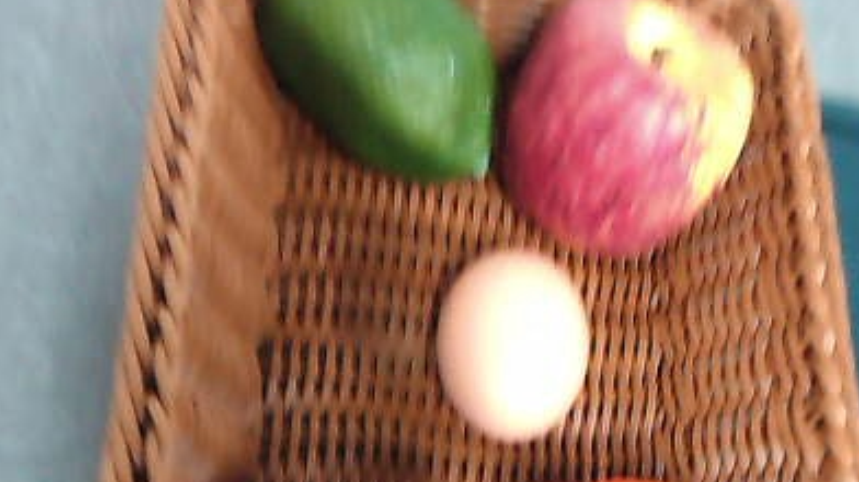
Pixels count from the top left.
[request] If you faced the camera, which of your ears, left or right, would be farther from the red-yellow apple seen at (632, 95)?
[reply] Right.
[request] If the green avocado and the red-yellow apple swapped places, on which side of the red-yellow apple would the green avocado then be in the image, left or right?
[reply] Right.
